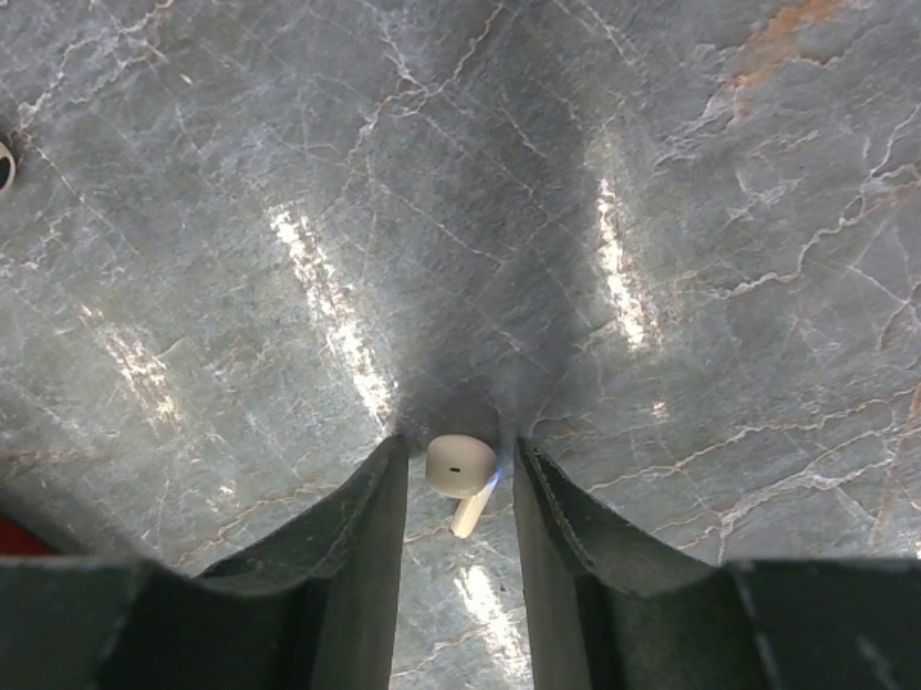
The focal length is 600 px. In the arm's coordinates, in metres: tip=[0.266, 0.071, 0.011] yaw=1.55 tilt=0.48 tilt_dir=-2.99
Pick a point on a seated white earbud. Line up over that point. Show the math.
Seated white earbud: at (462, 462)
Going straight down, the gripper lands at: (460, 451)
Error right in the picture ≈ 0.001 m
Error up in the picture ≈ -0.002 m
Picture right, in the arm's axes = (cos(yaw), sin(yaw)) = (cos(1.55), sin(1.55)) = (0.021, 1.000)
Picture up, in the arm's axes = (-sin(yaw), cos(yaw)) = (-1.000, 0.021)
Move = error right × picture right + error up × picture up = 0.001 × (0.021, 1.000) + (-0.002) × (-1.000, 0.021) = (0.002, 0.001) m
Target = tip + move = (0.266, 0.071) + (0.002, 0.001) = (0.268, 0.072) m
Length of the move = √(0.002² + 0.001²) = 0.002 m
Lined up already (within 0.02 m)? 0.002 < 0.02, so yes
